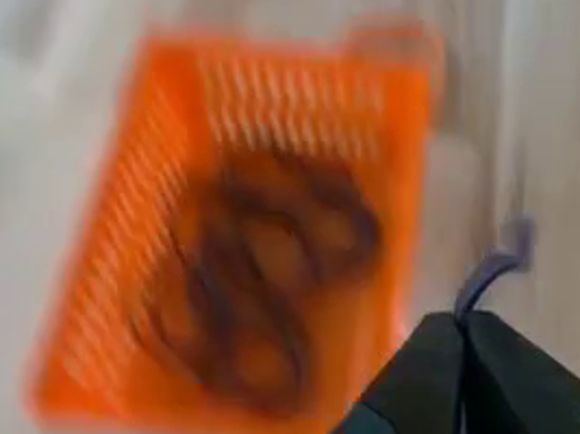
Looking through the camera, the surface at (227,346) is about 278 millimeters away.
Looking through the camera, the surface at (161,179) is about 293 millimeters away.
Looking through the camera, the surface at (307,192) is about 307 millimeters away.
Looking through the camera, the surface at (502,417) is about 74 millimeters away.
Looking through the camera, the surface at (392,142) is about 302 millimeters away.
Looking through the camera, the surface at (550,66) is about 336 millimeters away.
